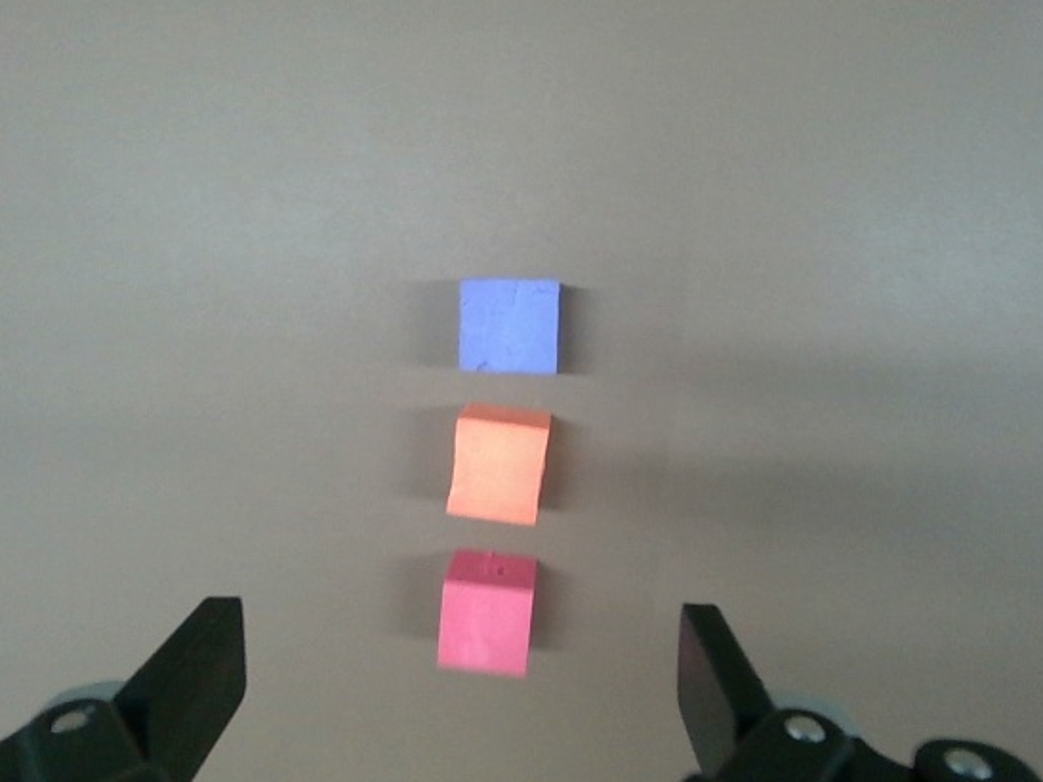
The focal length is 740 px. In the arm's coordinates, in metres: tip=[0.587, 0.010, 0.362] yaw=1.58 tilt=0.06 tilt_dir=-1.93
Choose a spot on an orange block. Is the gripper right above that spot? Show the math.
Orange block: at (500, 439)
Where the gripper would land: (523, 433)
Gap right in the image ≈ -0.015 m
Gap up in the image ≈ -0.004 m
Image right, in the arm's axes = (cos(yaw), sin(yaw)) = (cos(1.58), sin(1.58)) = (-0.009, 1.000)
Image up, in the arm's axes = (-sin(yaw), cos(yaw)) = (-1.000, -0.009)
Move = gap right × image right + gap up × image up = -0.015 × (-0.009, 1.000) + (-0.004) × (-1.000, -0.009) = (0.004, -0.015) m
New position = tip + move = (0.587, 0.010) + (0.004, -0.015) = (0.591, -0.005) m
Distance to move = √(0.004² + (-0.015)²) = 0.016 m
Lined up (within 0.02 m)? 0.016 < 0.02, so yes
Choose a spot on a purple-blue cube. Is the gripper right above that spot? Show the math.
Purple-blue cube: at (510, 315)
Where the gripper would land: (523, 433)
Gap right in the image ≈ -0.007 m
Gap up in the image ≈ 0.075 m
Image right, in the arm's axes = (cos(yaw), sin(yaw)) = (cos(1.58), sin(1.58)) = (-0.009, 1.000)
Image up, in the arm's axes = (-sin(yaw), cos(yaw)) = (-1.000, -0.009)
Move = gap right × image right + gap up × image up = -0.007 × (-0.009, 1.000) + 0.075 × (-1.000, -0.009) = (-0.075, -0.008) m
New position = tip + move = (0.587, 0.010) + (-0.075, -0.008) = (0.512, 0.002) m
Distance to move = √((-0.075)² + (-0.008)²) = 0.075 m
Lined up (within 0.02 m)? 0.075 ≥ 0.02, so no
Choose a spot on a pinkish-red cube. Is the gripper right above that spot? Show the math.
Pinkish-red cube: at (489, 586)
Where the gripper would land: (523, 433)
Gap right in the image ≈ -0.024 m
Gap up in the image ≈ -0.102 m
Image right, in the arm's axes = (cos(yaw), sin(yaw)) = (cos(1.58), sin(1.58)) = (-0.009, 1.000)
Image up, in the arm's axes = (-sin(yaw), cos(yaw)) = (-1.000, -0.009)
Move = gap right × image right + gap up × image up = -0.024 × (-0.009, 1.000) + (-0.102) × (-1.000, -0.009) = (0.102, -0.023) m
New position = tip + move = (0.587, 0.010) + (0.102, -0.023) = (0.689, -0.013) m
Distance to move = √(0.102² + (-0.023)²) = 0.105 m
Lined up (within 0.02 m)? 0.105 ≥ 0.02, so no
